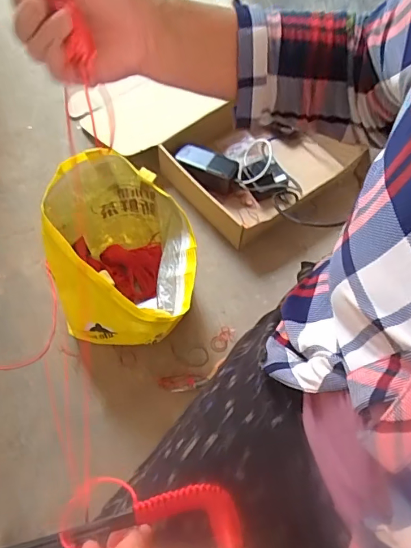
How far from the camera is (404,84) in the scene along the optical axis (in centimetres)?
32.1

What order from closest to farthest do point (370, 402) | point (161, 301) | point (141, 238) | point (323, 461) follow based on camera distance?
1. point (370, 402)
2. point (323, 461)
3. point (161, 301)
4. point (141, 238)

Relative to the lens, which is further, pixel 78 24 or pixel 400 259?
pixel 78 24

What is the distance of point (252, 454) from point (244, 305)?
1.598 feet

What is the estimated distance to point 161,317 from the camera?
1.980 ft

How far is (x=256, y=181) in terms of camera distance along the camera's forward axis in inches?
35.83

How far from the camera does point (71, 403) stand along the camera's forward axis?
0.714m

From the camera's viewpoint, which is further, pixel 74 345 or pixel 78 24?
pixel 74 345

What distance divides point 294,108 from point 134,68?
15.2 cm

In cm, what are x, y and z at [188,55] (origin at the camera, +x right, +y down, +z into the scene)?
(-1.9, -18.6, 41.1)

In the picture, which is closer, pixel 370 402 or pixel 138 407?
pixel 370 402

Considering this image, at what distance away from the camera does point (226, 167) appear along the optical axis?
919 mm

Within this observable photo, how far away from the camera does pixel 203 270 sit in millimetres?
888

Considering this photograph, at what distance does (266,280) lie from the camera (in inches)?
33.57

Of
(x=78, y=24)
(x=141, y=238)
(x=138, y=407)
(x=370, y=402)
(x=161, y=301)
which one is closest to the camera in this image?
(x=370, y=402)

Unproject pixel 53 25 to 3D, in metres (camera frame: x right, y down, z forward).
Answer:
(-0.123, -0.191, 0.359)

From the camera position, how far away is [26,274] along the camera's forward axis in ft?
2.694

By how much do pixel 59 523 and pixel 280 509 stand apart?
18.63 inches

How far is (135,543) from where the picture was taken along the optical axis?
29.6cm

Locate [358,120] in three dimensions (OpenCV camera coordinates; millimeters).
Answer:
(136, -135, 444)

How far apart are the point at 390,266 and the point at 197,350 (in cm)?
53.6

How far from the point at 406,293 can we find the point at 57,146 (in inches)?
35.22

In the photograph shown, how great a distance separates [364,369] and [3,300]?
698 millimetres
